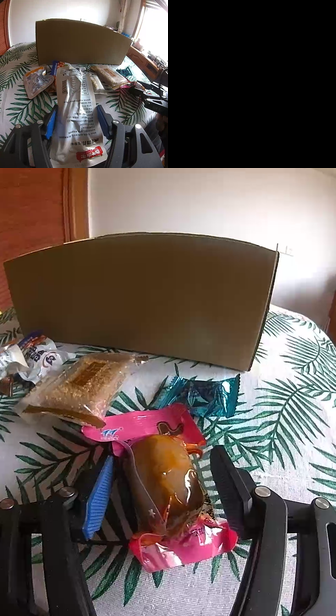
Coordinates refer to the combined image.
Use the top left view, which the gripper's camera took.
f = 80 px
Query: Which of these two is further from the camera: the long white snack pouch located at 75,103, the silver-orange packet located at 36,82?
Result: The silver-orange packet lies farther out.
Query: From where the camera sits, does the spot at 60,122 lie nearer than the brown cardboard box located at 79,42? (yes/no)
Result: Yes
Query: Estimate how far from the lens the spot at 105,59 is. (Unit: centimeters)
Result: Maybe 25.4 cm.
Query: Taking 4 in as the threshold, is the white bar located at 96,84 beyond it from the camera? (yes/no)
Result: Yes
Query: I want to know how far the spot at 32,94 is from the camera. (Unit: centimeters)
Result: Maybe 12.4 cm.
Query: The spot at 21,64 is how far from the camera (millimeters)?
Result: Depth: 176 mm.
